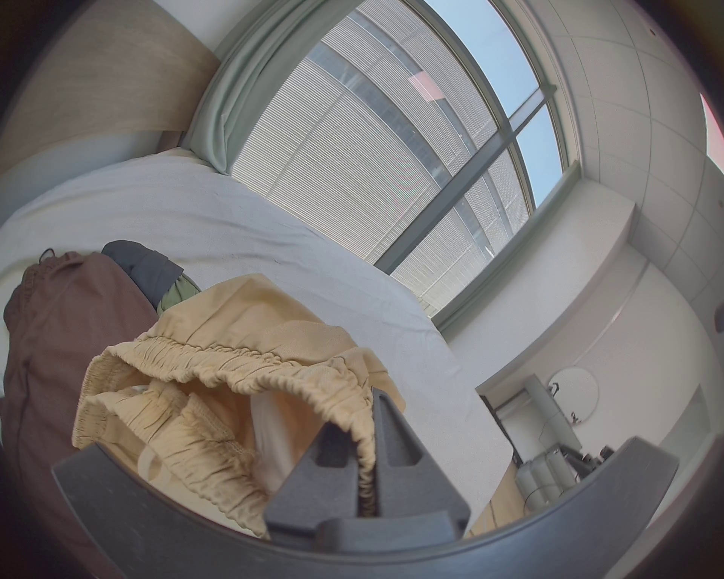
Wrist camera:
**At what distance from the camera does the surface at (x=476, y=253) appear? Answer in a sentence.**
The camera sees the surface at (x=476, y=253) at a depth of 1.842 m.

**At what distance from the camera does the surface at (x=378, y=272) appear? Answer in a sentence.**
The camera sees the surface at (x=378, y=272) at a depth of 1.428 m.

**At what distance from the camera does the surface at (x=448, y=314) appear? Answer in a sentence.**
The camera sees the surface at (x=448, y=314) at a depth of 2.014 m.

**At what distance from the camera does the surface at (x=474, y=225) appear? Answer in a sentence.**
The camera sees the surface at (x=474, y=225) at a depth of 1.614 m.

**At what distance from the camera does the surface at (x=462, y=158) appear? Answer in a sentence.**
The camera sees the surface at (x=462, y=158) at a depth of 1.281 m.

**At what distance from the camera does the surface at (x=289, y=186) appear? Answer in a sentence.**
The camera sees the surface at (x=289, y=186) at a depth of 1.062 m.

